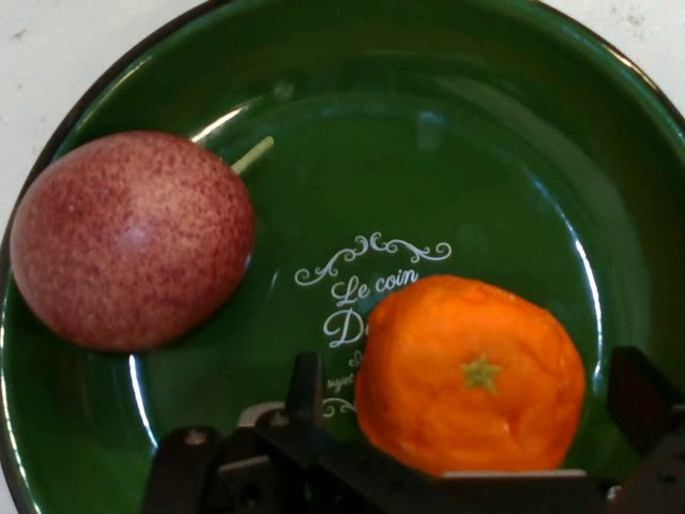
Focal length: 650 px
Using depth, how far is the green plate at (482,138) from the speckled red fruit at (127,241)? Roughly is fine. Say it as you would aloud. five inches
